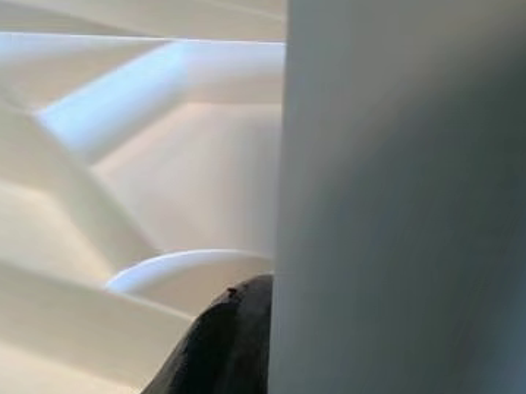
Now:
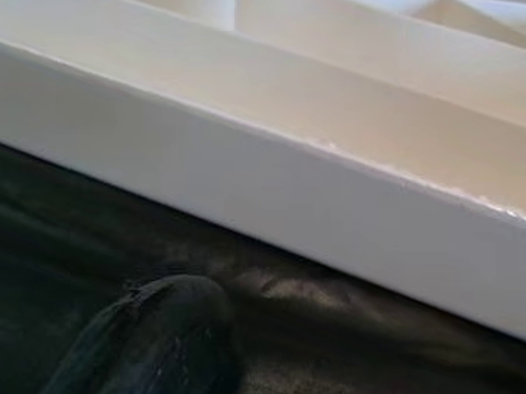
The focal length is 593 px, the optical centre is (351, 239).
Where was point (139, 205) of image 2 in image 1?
out of view
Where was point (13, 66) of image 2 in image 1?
out of view
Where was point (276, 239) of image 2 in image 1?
out of view
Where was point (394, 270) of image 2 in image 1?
out of view
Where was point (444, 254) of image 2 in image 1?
out of view
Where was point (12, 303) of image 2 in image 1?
out of view
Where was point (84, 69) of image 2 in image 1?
out of view
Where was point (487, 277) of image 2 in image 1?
out of view
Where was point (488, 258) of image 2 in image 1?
out of view
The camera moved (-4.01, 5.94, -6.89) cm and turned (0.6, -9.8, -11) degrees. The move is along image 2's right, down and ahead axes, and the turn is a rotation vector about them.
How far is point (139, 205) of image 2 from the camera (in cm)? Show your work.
Same point in image 1: out of view, so can't triangulate
Depth ~ 14.5 cm
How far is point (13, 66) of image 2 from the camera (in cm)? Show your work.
Same point in image 1: out of view, so can't triangulate
Depth ~ 13.9 cm
